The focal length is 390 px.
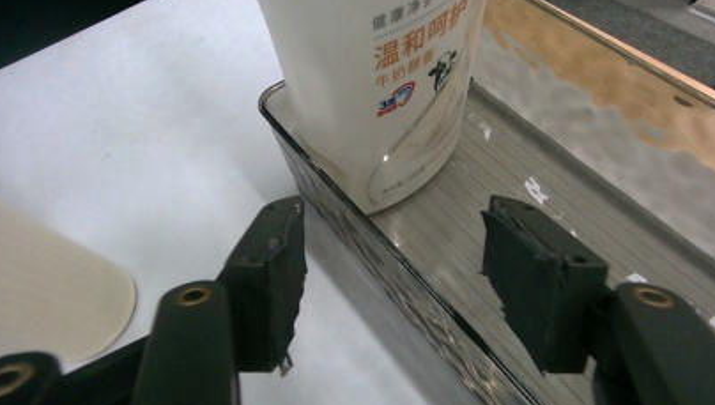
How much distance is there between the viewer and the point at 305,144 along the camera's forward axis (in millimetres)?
178

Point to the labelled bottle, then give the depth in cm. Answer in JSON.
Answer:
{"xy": [386, 89], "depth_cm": 14.6}

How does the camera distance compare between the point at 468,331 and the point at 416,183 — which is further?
the point at 416,183

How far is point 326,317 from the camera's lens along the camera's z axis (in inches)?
8.18

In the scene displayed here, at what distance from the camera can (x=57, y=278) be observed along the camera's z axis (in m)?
0.174

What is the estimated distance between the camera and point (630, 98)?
0.624 feet

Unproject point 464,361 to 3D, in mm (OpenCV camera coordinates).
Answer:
(42, 63, 151)

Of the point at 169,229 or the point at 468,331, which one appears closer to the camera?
the point at 468,331

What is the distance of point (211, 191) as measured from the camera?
0.253 m

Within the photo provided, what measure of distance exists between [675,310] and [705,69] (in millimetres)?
1460

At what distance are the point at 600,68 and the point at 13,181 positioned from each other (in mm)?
379

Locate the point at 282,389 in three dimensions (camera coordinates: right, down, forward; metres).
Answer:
(-0.038, 0.094, 0.193)

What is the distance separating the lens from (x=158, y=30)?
1.106 feet

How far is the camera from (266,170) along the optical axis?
257 millimetres

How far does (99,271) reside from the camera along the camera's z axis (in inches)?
7.88

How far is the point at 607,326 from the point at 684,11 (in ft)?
5.399

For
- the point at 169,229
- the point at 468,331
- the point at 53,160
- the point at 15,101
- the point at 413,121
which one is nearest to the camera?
the point at 468,331

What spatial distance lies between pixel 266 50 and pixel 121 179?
0.149m
